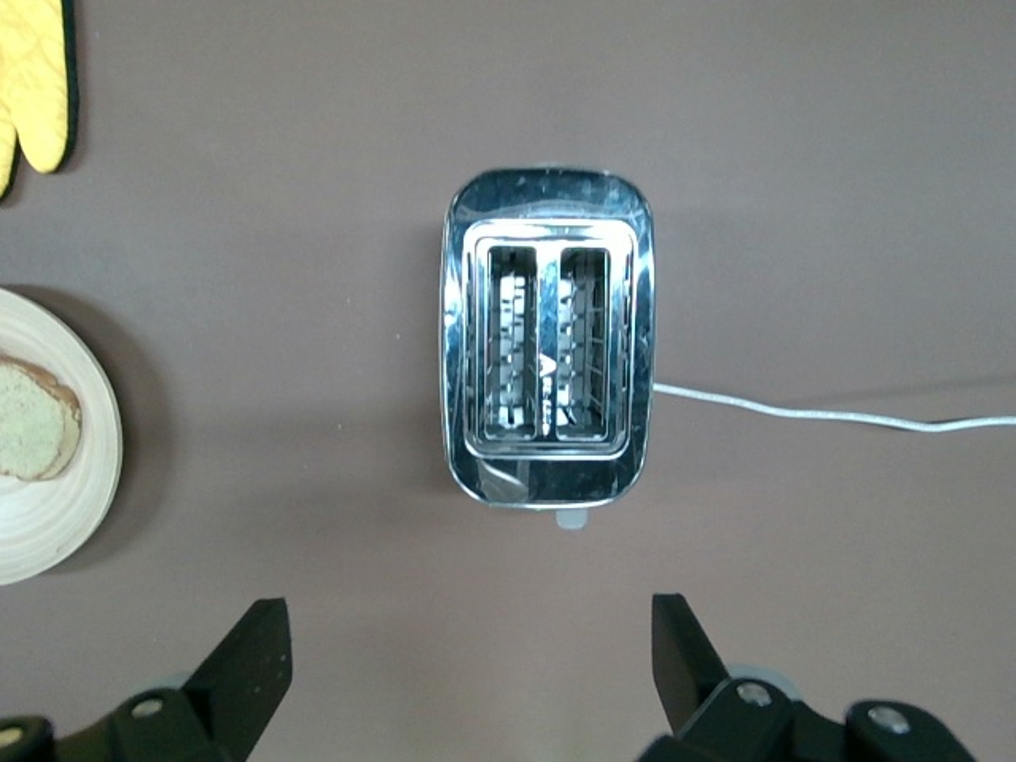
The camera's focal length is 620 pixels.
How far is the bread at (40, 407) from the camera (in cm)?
61.5
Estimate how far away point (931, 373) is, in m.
0.63
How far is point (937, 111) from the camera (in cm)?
59.8
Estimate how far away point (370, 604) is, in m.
0.65
